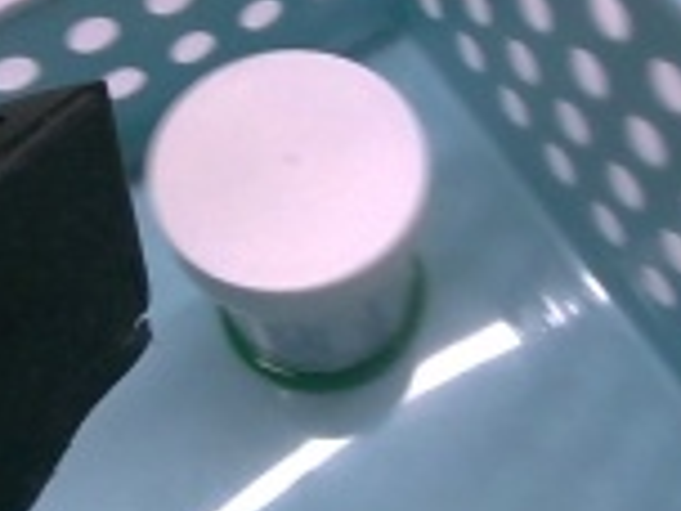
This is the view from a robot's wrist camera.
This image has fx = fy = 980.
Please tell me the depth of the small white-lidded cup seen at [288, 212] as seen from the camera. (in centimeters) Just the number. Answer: 14.5
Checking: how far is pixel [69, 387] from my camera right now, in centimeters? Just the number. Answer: 8.6
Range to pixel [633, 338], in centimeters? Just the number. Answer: 18.7
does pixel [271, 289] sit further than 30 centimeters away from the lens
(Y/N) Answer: N
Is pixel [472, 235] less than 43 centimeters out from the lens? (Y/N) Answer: Y
